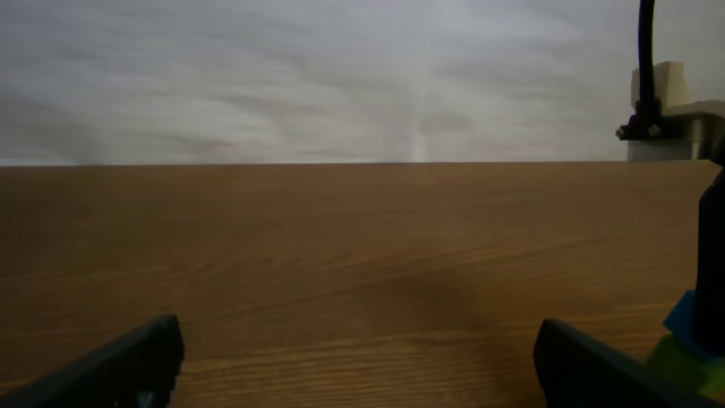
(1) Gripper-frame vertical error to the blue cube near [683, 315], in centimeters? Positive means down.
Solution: +7.1
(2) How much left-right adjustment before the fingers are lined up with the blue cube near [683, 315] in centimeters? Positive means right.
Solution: +17.8
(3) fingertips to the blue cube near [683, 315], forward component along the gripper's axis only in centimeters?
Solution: 9.5
